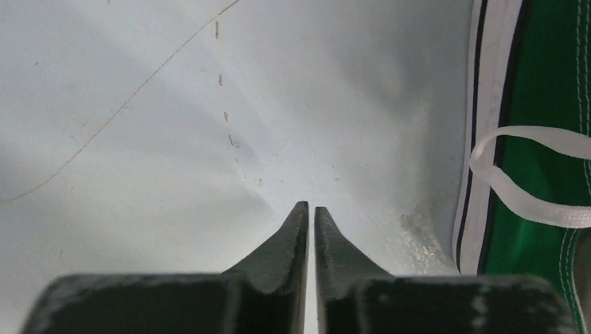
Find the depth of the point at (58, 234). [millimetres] around 163 millimetres
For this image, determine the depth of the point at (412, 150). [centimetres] around 17.6 centimetres
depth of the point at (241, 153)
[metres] around 0.160 metres
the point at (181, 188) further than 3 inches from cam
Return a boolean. true
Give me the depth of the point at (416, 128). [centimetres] around 17.0 centimetres
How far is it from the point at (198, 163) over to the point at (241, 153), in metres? around 0.020 metres
